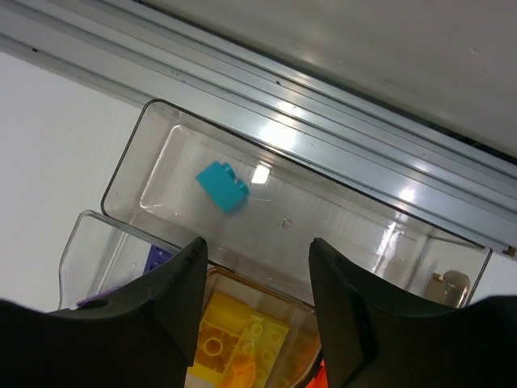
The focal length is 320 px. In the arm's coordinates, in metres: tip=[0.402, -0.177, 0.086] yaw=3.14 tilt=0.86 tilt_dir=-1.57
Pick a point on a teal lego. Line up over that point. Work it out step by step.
Teal lego: pixel (229, 191)
Where the gripper would land: (259, 228)
Gap right in the image ≈ -0.020 m
Gap up in the image ≈ 0.028 m
Image right, in the arm's axes = (cos(yaw), sin(yaw)) = (cos(3.14), sin(3.14)) = (-1.000, 0.002)
Image up, in the arm's axes = (-sin(yaw), cos(yaw)) = (-0.002, -1.000)
Move = gap right × image right + gap up × image up = -0.020 × (-1.000, 0.002) + 0.028 × (-0.002, -1.000) = (0.020, -0.028) m
Goal = tip + move = (0.402, -0.177) + (0.020, -0.028) = (0.422, -0.205) m
Length of the move = √(0.020² + (-0.028)²) = 0.034 m
Lined up already (within 0.02 m)? 0.034 ≥ 0.02, so no
